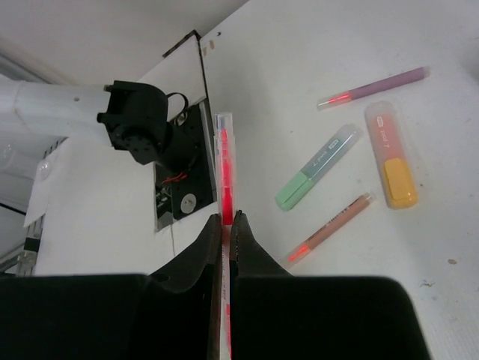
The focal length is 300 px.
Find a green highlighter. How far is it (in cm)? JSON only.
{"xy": [346, 136], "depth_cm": 32.1}
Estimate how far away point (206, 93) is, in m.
0.516
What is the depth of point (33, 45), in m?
0.572
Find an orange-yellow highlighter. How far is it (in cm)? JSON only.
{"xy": [394, 172], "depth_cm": 27.3}
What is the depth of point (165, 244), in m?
0.434
